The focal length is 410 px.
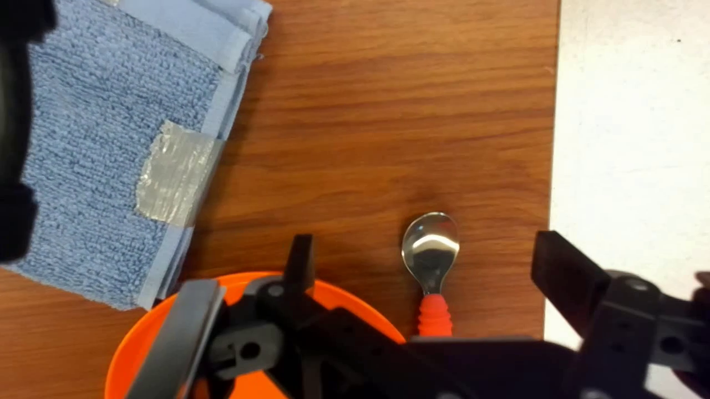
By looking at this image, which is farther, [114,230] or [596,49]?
[596,49]

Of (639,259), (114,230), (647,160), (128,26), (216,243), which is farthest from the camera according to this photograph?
(639,259)

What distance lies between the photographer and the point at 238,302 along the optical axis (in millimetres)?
117

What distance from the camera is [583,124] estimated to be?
98.3 centimetres

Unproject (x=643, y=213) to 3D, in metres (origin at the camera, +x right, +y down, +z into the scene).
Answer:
(0.740, 0.031, 1.052)

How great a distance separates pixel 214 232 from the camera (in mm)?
227

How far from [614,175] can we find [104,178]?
3.701 ft

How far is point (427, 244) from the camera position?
0.738 feet

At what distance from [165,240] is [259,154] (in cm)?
6.4

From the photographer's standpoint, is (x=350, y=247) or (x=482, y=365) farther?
(x=350, y=247)

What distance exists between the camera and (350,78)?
0.673 ft

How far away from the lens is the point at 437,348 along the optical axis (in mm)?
91

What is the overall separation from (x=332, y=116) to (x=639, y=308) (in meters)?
0.154

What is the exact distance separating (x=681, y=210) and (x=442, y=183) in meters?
1.150

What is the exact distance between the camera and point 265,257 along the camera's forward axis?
232 millimetres

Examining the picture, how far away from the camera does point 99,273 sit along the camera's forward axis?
20.0 centimetres

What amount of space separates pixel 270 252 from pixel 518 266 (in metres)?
0.143

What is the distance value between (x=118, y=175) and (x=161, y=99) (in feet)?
0.139

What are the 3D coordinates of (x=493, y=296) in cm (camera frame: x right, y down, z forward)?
(8.1, 5.7, 24.2)

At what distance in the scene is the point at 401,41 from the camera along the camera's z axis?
20.1 centimetres

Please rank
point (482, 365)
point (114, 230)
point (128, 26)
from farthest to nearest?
point (114, 230) → point (128, 26) → point (482, 365)

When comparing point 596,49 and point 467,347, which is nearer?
point 467,347

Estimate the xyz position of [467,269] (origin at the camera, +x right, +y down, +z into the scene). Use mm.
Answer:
(64, 39, 236)
